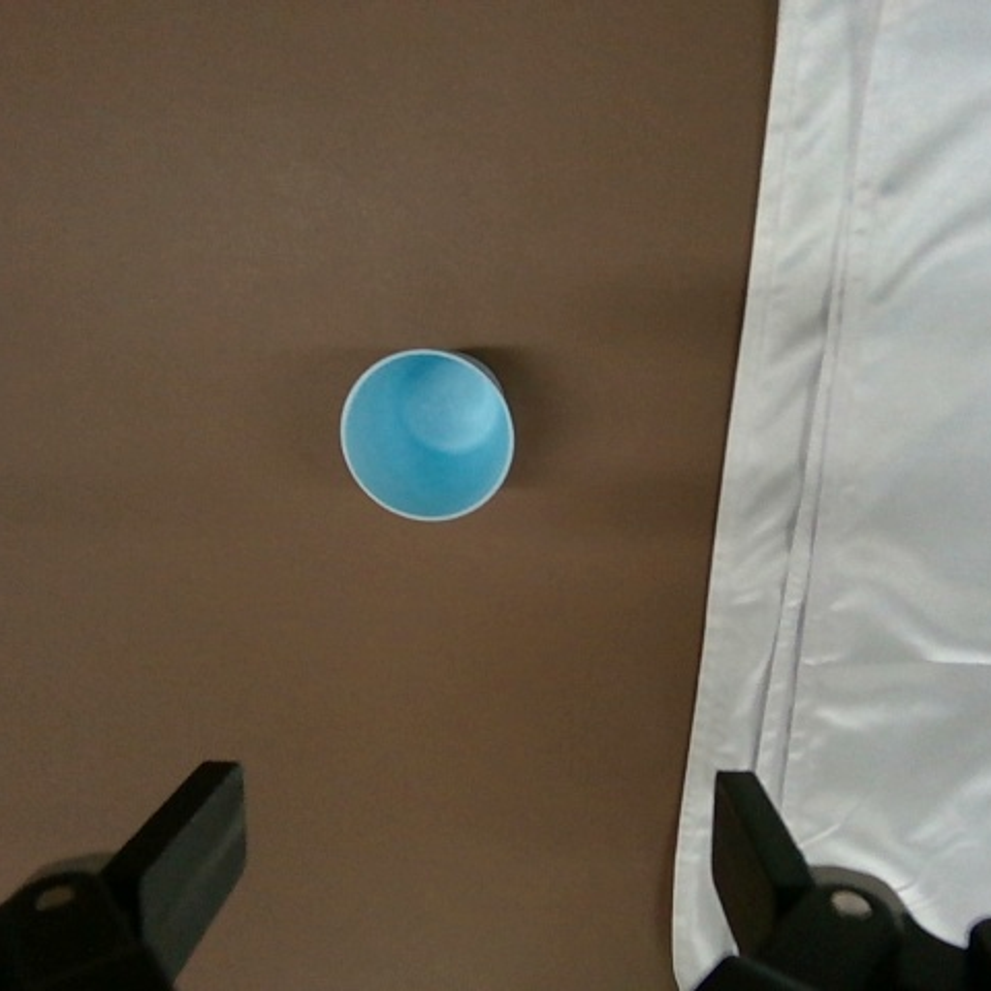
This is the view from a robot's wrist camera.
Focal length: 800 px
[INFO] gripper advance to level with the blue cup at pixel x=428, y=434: 10.8 in.
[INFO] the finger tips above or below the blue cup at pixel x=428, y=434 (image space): Below.
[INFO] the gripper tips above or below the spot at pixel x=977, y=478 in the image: Below.
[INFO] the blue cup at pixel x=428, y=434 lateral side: Left.
